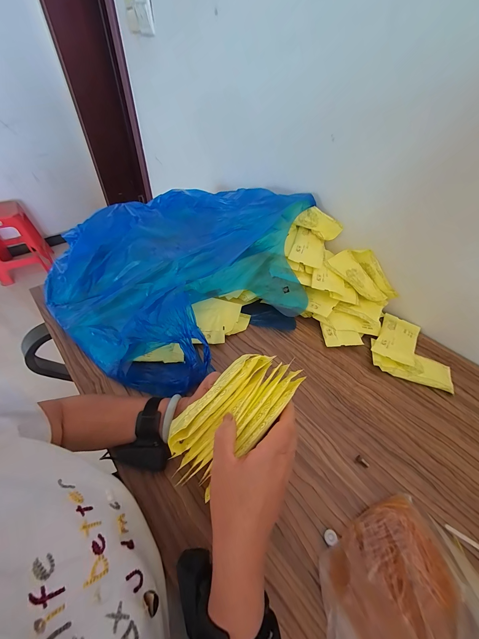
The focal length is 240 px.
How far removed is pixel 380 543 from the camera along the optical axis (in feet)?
1.055

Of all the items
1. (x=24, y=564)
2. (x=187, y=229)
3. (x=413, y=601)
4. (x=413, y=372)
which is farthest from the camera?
(x=187, y=229)

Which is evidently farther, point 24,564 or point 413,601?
point 413,601

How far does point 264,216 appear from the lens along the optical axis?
2.058 ft

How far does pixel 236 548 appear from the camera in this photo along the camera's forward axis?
0.213m

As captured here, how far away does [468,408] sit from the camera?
48.7 cm

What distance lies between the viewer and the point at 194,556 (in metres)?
0.260

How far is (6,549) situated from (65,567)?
5.3cm

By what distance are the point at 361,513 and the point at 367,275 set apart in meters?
0.515

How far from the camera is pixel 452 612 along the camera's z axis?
0.916ft

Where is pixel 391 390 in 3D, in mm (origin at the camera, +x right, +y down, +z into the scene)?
(313, 146, 501)

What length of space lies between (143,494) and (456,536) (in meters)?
0.458

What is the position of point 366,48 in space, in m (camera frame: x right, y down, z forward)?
(0.335, -0.715, 0.642)

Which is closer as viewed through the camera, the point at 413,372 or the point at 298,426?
the point at 298,426

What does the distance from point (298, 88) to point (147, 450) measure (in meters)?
1.507

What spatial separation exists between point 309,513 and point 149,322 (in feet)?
1.346

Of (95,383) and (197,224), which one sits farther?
(197,224)

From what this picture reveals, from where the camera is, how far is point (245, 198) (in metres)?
0.702

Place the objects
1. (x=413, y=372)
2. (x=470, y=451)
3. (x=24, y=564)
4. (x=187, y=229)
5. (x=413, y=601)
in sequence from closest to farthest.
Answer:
(x=24, y=564) < (x=413, y=601) < (x=470, y=451) < (x=413, y=372) < (x=187, y=229)

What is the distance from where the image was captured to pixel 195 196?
2.458 ft

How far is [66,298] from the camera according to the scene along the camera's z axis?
0.587 m

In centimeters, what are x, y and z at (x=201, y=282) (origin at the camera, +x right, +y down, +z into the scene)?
(-8.8, -8.6, 56.4)

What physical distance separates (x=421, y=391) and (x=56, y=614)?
2.015ft
